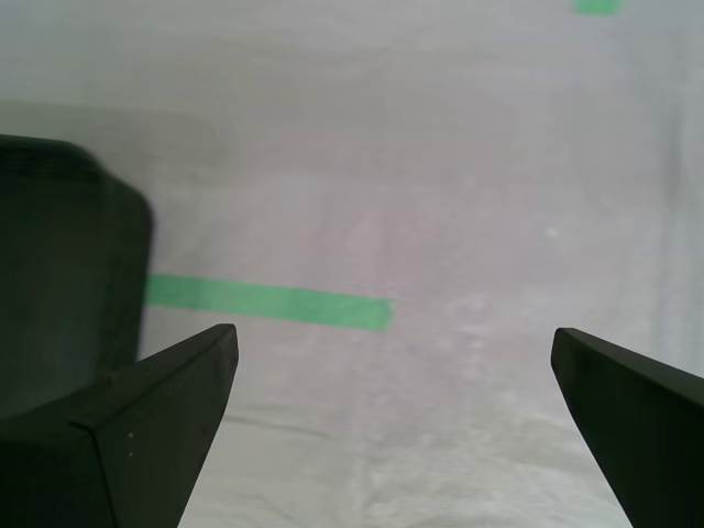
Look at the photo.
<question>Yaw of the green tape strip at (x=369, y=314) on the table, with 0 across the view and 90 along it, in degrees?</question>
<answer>7</answer>
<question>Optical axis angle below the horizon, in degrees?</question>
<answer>86</answer>
